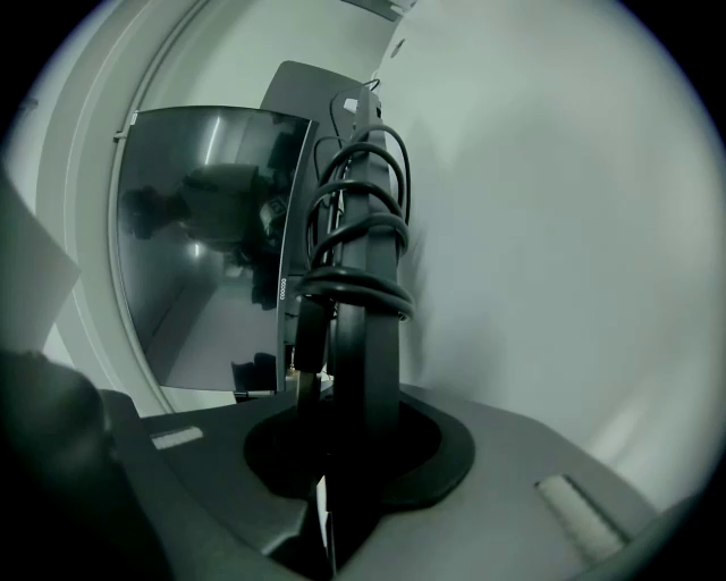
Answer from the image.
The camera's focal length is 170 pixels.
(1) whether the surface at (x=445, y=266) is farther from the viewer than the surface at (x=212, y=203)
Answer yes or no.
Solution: no
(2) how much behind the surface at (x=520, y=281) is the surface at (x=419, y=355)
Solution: About 6.4 cm.
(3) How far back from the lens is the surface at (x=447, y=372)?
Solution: Maybe 10.8 cm.
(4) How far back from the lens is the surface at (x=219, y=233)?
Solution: 22.4 cm from the camera.
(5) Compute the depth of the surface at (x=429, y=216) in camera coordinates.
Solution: I'd say 13.4 cm.
